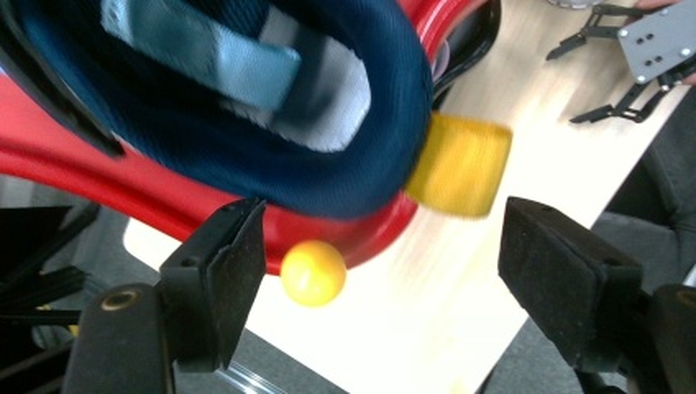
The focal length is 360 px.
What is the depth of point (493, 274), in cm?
48.7
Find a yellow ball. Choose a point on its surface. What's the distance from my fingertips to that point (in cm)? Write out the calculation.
Where the fingertips would meet: pixel (378, 220), depth: about 11.4 cm
Yellow ball: pixel (312, 268), depth: about 15.9 cm
Ahead = object depth - fingertip depth = 15.9 - 11.4 = 4.5 cm
Right of the fingertips: about -2.6 cm
Down from the fingertips: about 2.4 cm
Straight-line distance = sqrt(ahead^2 + right^2 + down^2) = sqrt(4.5^2 + (-2.6)^2 + 2.4^2) = 5.7 cm
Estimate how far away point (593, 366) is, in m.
0.07
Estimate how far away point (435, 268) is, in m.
0.50
